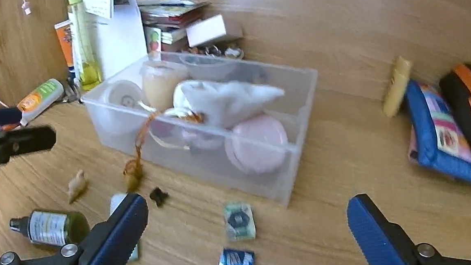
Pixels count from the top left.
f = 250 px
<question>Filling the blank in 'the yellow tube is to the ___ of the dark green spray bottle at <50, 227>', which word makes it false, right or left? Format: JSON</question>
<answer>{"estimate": "left"}</answer>
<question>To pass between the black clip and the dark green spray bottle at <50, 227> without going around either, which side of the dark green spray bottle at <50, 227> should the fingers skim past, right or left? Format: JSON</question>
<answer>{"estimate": "right"}</answer>
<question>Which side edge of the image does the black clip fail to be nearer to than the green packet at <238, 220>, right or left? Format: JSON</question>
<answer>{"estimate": "right"}</answer>
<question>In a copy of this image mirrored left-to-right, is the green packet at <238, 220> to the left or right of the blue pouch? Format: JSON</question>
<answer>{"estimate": "right"}</answer>
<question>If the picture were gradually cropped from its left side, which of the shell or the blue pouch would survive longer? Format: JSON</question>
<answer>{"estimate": "the blue pouch"}</answer>
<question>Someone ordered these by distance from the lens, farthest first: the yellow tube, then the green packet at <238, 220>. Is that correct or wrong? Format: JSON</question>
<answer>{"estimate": "correct"}</answer>
